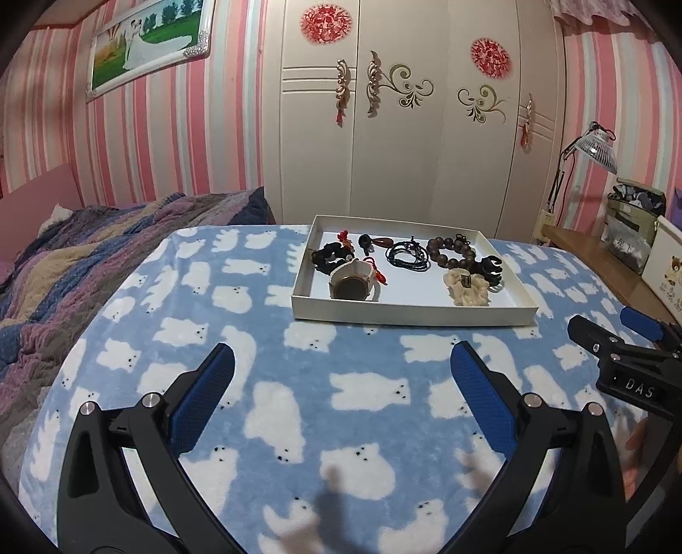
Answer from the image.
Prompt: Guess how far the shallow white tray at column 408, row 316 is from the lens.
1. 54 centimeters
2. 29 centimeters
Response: 2.

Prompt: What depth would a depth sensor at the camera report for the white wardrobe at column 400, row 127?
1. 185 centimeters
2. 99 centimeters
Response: 2.

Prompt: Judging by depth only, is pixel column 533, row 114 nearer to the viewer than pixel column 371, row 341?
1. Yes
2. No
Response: 2.

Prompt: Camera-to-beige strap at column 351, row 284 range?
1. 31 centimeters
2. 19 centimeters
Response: 1.

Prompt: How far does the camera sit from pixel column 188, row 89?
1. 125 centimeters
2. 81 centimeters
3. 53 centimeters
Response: 1.

